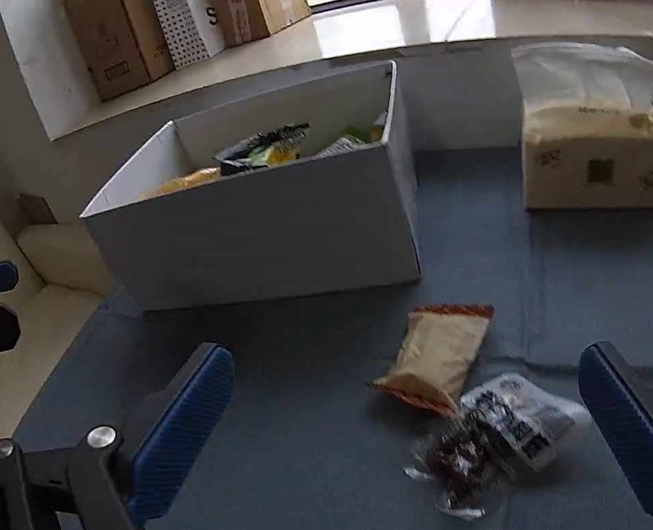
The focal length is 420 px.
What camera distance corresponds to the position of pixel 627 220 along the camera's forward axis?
0.284 meters

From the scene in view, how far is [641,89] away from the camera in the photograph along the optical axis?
241mm

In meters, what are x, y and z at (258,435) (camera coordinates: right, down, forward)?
(-0.049, 0.114, 0.264)

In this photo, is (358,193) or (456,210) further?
(456,210)

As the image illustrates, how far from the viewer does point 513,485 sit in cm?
18.3

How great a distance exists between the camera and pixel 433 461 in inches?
7.55

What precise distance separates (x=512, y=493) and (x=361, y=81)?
1.300 ft

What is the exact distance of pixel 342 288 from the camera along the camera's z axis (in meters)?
0.338

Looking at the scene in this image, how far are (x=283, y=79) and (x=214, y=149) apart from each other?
0.123 meters

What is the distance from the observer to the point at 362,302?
324 mm

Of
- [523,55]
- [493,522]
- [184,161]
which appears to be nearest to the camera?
[493,522]

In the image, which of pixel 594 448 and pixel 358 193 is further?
pixel 358 193

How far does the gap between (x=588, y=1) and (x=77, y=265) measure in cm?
121.3

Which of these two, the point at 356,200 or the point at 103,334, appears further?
the point at 103,334

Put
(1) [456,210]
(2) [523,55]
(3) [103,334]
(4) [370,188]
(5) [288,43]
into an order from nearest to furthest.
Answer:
1. (4) [370,188]
2. (2) [523,55]
3. (1) [456,210]
4. (3) [103,334]
5. (5) [288,43]

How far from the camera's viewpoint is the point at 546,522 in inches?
6.34

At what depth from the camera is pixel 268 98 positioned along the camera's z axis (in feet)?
1.452

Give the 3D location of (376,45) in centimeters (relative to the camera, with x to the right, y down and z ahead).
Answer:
(5.1, -25.4, 43.7)

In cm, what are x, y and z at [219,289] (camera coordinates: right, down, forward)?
(-9.5, 2.2, 36.1)

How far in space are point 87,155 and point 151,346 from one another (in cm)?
63.1

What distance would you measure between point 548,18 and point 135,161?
0.508 metres

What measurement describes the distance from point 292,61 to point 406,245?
32.9cm

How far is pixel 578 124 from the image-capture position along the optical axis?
0.903ft
